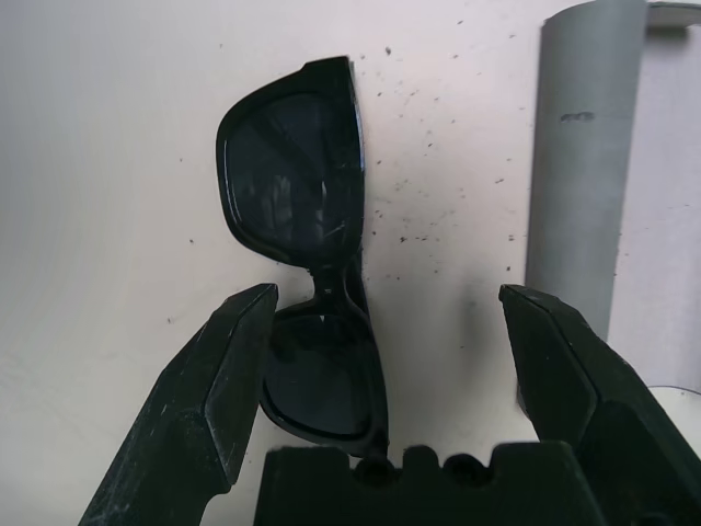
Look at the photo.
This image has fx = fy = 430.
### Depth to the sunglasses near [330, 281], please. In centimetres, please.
Around 15.9 cm.

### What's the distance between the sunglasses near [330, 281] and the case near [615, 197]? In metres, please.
Around 0.100 m, point to point.

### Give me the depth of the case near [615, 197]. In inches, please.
About 5.6 in from the camera.

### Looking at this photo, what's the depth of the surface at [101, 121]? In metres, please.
Close to 0.144 m.

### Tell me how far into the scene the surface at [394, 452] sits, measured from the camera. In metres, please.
Around 0.193 m.

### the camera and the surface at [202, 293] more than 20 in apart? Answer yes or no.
no

